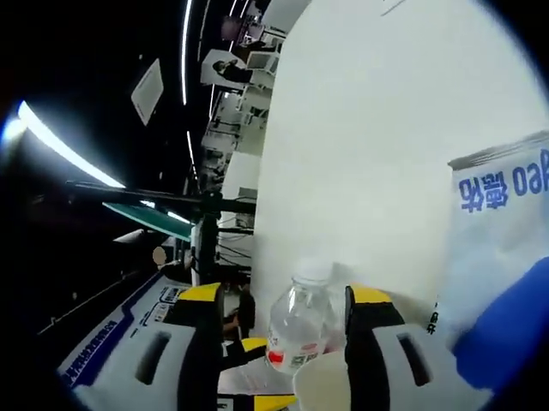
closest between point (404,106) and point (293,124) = point (404,106)
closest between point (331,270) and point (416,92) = point (416,92)
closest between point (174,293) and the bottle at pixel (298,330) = bottle at pixel (298,330)
